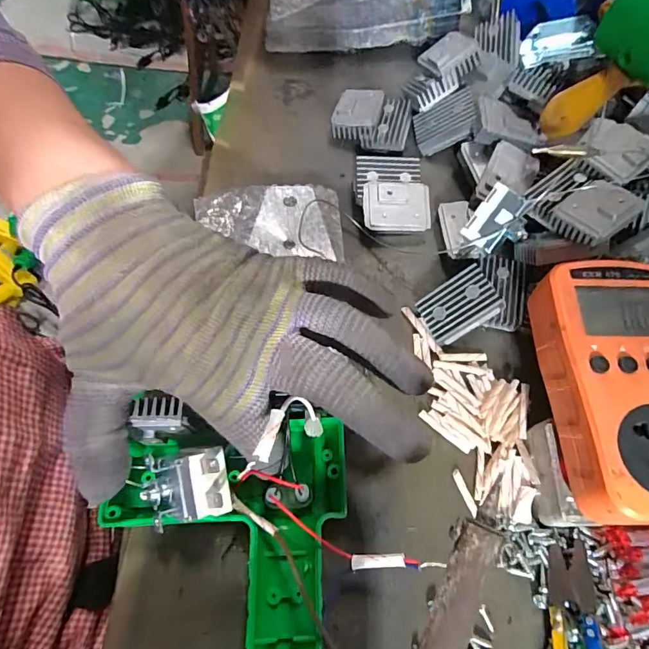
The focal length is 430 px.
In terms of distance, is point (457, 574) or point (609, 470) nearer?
point (457, 574)

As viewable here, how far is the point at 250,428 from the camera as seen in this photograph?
184mm

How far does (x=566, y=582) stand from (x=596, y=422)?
0.090 m

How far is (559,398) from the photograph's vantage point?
20.4 centimetres

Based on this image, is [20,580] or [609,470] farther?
[20,580]

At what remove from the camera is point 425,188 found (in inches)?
11.65

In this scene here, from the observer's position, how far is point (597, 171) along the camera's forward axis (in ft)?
0.857

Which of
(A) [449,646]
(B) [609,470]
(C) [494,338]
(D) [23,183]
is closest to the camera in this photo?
(A) [449,646]

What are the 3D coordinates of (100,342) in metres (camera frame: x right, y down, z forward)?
(-0.090, 0.008, 0.179)

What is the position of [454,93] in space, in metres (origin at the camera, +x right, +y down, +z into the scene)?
(0.097, -0.168, 0.322)

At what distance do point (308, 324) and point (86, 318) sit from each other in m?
0.090

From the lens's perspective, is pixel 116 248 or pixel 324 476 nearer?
pixel 116 248

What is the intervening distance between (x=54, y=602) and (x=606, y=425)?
0.313m

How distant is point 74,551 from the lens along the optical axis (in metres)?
0.260

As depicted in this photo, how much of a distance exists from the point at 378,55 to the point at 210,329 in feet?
1.059

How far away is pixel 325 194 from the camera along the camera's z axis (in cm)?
29.5

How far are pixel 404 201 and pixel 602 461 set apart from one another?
195 millimetres

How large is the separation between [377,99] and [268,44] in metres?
0.112

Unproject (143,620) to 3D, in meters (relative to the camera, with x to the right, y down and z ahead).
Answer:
(-0.090, 0.148, 0.207)

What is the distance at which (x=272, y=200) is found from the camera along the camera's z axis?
0.284 meters

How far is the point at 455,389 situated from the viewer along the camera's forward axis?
0.252m

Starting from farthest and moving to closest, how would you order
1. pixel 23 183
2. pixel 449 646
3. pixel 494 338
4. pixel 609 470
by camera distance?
1. pixel 494 338
2. pixel 23 183
3. pixel 609 470
4. pixel 449 646

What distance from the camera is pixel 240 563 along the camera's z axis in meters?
0.213
